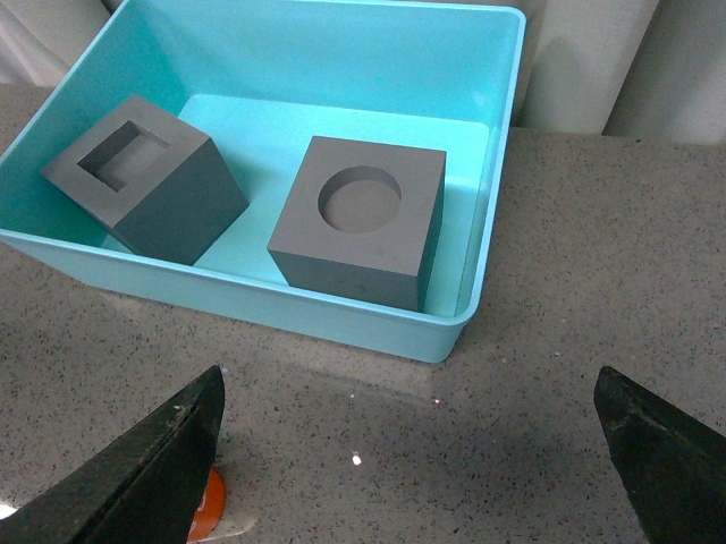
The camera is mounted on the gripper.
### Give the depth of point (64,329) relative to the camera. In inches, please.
about 13.8 in

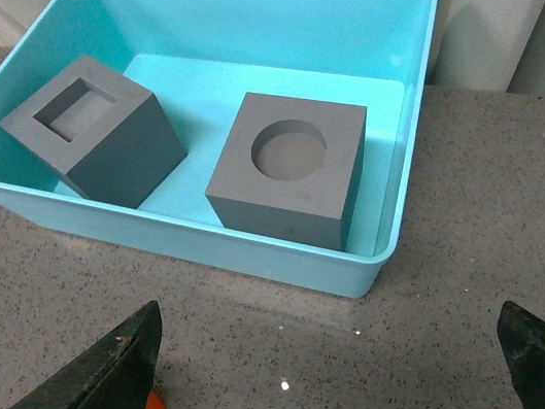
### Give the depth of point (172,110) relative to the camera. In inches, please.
about 16.5 in

